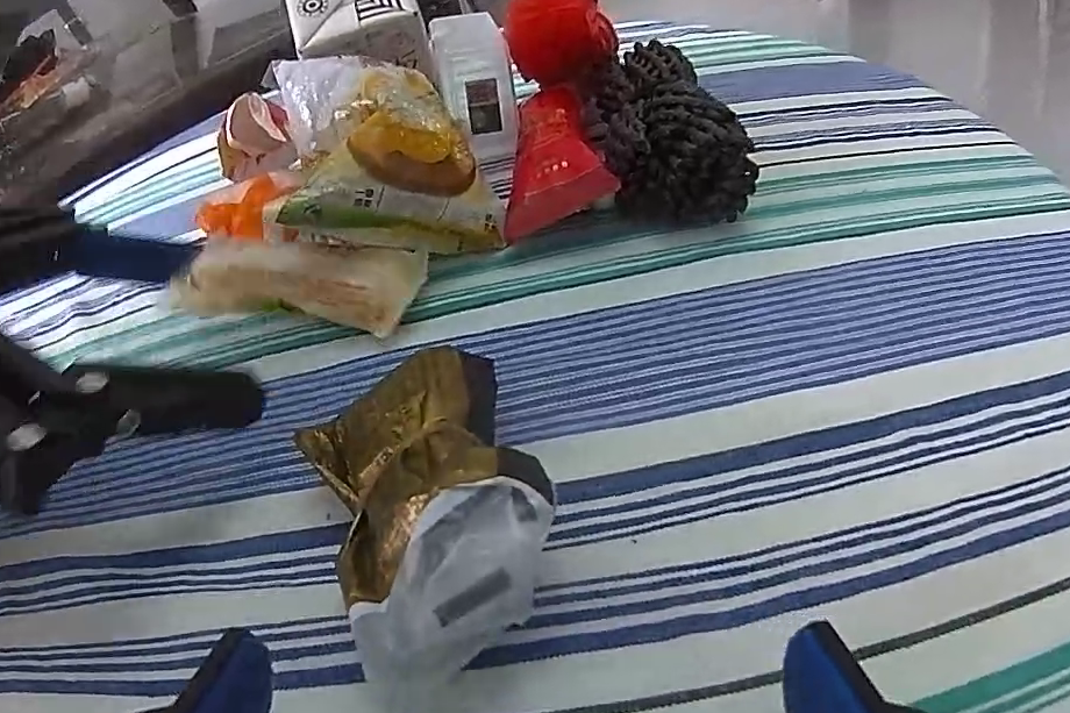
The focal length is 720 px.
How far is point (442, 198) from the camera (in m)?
0.229
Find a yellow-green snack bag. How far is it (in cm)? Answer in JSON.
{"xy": [394, 172], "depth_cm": 21.9}
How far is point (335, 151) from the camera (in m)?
0.216
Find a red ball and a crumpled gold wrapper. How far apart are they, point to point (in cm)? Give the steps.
Red ball: at (557, 15), depth: about 26.5 cm
Crumpled gold wrapper: at (423, 486), depth: about 13.1 cm
Offset across the image: about 19.8 cm
Depth offset = 26.5 - 13.1 = 13.4 cm
Distance = sqrt(offset across the image^2 + depth offset^2) = sqrt(19.8^2 + 13.4^2) = 23.9 cm
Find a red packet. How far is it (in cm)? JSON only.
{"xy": [557, 161], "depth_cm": 24.6}
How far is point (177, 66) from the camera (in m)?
0.618
